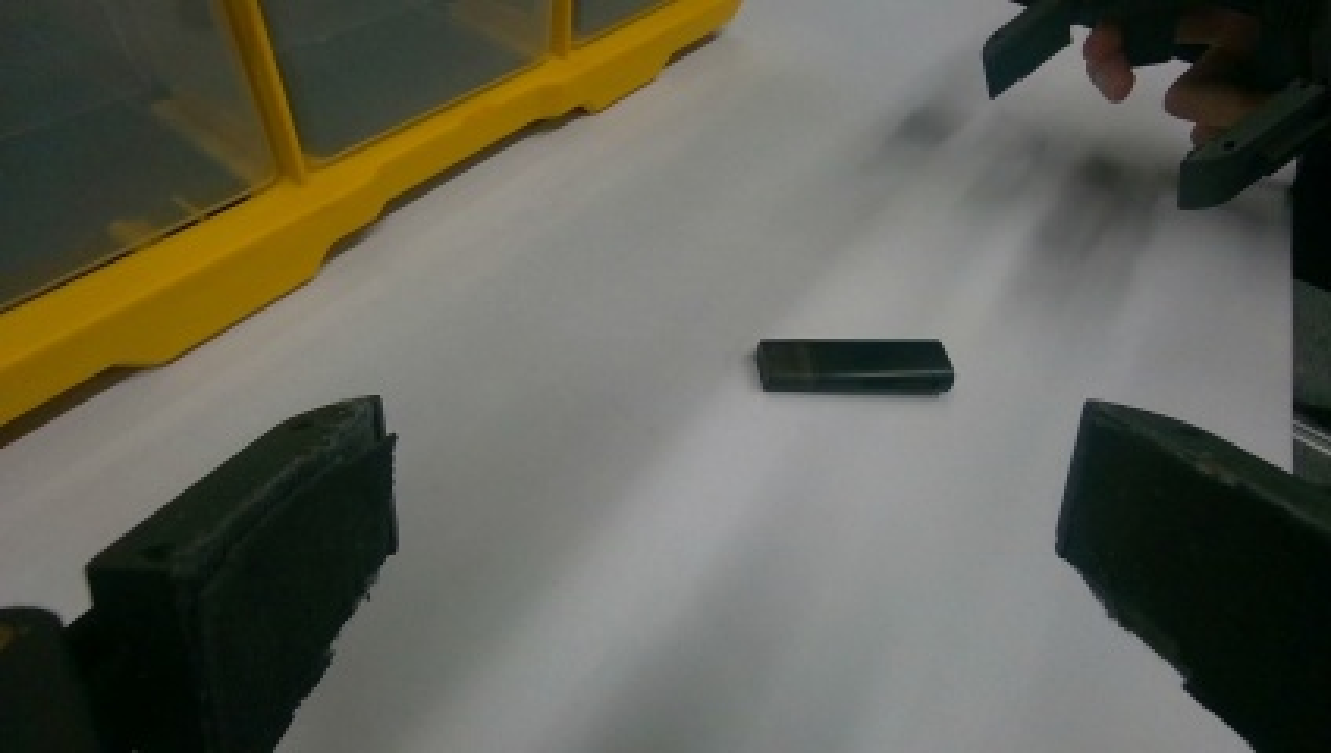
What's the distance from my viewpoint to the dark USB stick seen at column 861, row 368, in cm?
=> Its depth is about 21.0 cm.
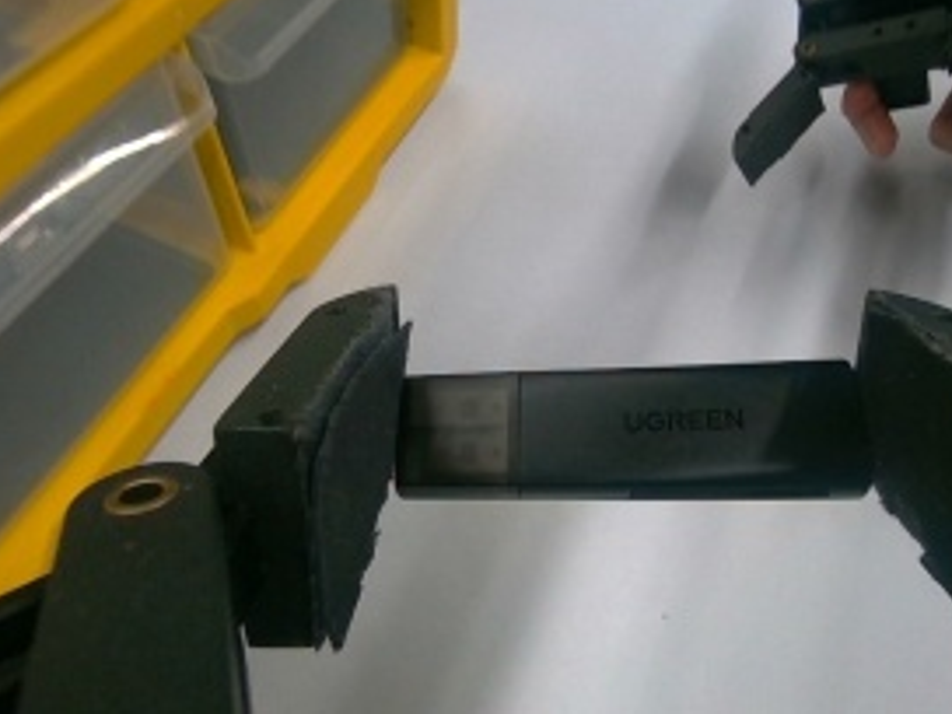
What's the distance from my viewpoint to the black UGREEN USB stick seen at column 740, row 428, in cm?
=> Its depth is about 8.6 cm.
